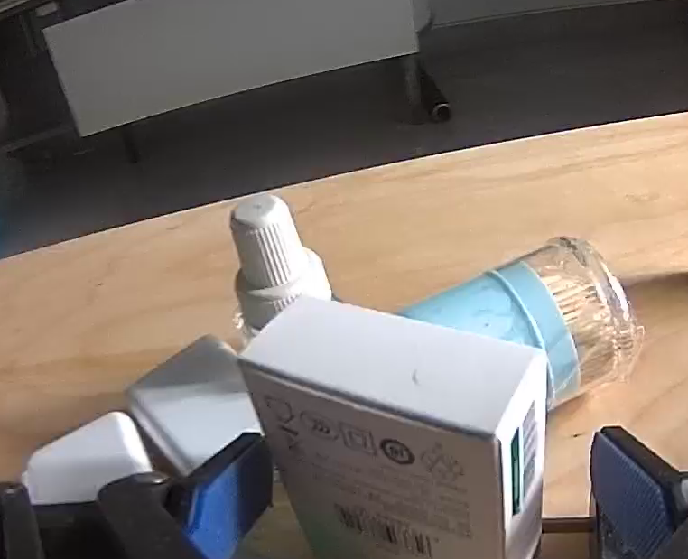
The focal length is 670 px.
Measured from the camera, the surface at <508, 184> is 1.0 feet away.
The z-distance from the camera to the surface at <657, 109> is 3.7 feet.
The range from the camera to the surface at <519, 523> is 0.4 feet.
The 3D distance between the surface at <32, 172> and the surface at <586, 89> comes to 4.0 feet.
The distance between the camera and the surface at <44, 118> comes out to 4.2 feet.
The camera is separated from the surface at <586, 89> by 4.1 feet.
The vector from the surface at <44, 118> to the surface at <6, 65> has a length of 0.8 feet.
